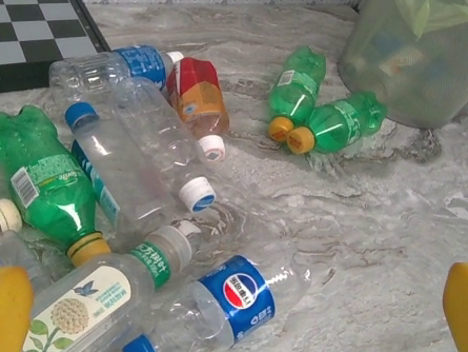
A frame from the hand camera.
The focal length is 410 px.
Q: Tallying items from right to left across the image, does the blue-capped bottle @ (261,282) get tallied before the white-labelled bottle @ (90,312)?
A: yes
Q: Numbering the items starting from the image's left edge, which gets number 1, the blue-capped bottle @ (261,282) or the white-labelled bottle @ (90,312)?
A: the white-labelled bottle
Q: Suppose the image is mirrored top-to-bottom; is the green bottle @ (293,95) then positioned lower in it than the white-labelled bottle @ (90,312)?
A: yes
